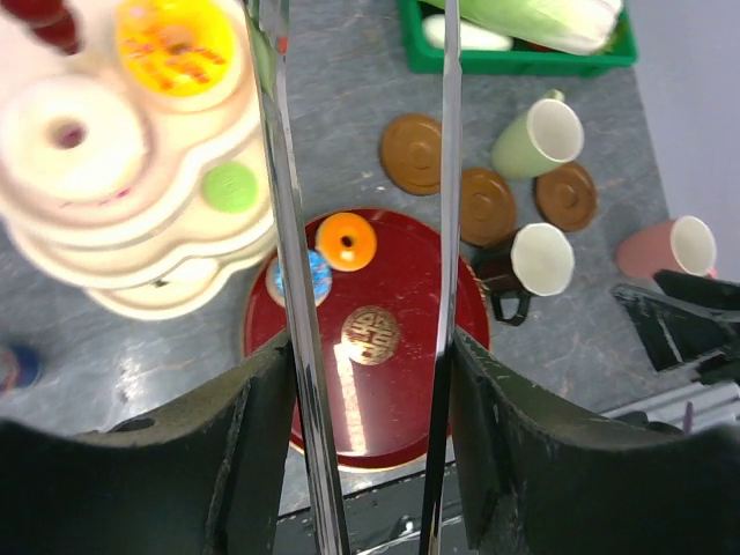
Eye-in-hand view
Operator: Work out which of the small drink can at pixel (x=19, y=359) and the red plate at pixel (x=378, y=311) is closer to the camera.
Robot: The nearer one is the small drink can.
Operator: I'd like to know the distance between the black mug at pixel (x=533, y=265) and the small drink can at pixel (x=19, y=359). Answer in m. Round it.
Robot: About 0.50m, straight-line.
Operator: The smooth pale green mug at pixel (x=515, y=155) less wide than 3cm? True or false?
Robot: false
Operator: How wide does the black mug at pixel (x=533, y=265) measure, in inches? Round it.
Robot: Around 3in, I'd say.
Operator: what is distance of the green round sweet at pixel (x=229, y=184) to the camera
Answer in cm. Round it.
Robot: Its depth is about 38cm.
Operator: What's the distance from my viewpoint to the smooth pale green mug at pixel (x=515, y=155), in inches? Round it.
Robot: Close to 23in.
